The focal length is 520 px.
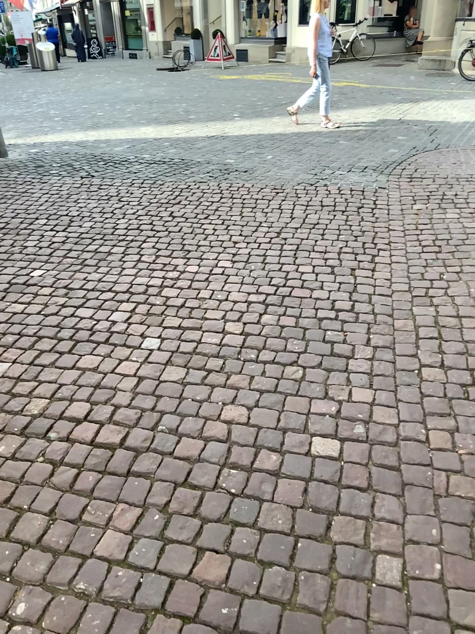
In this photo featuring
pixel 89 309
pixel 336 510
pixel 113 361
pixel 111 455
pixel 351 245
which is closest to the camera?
pixel 336 510

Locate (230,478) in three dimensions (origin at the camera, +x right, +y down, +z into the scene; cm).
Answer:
(-2, 60, 187)

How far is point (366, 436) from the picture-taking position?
2029mm

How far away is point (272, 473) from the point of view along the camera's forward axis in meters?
1.88

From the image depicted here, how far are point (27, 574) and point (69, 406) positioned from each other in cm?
77

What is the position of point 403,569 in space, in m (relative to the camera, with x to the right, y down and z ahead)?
(0.49, 0.76, 1.54)

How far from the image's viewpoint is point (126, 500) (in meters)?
1.79

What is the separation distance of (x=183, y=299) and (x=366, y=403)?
1.30m

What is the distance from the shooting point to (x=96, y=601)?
1487mm

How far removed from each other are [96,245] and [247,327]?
163 centimetres

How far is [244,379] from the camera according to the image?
2381 millimetres

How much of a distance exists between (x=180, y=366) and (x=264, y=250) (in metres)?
1.47

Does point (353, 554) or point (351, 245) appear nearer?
point (353, 554)

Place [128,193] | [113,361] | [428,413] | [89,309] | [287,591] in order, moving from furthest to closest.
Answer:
1. [128,193]
2. [89,309]
3. [113,361]
4. [428,413]
5. [287,591]

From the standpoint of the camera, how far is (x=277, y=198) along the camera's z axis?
187 inches

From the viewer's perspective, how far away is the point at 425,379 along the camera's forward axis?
2.31 m

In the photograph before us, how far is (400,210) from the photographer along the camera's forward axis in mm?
4320

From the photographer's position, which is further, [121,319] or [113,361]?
[121,319]

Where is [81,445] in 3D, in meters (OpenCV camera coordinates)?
(-0.60, 0.52, 2.02)

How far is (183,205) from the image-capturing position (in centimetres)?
460

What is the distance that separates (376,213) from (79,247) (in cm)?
238

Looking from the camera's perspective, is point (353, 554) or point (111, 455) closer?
point (353, 554)

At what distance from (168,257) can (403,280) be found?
61.5 inches
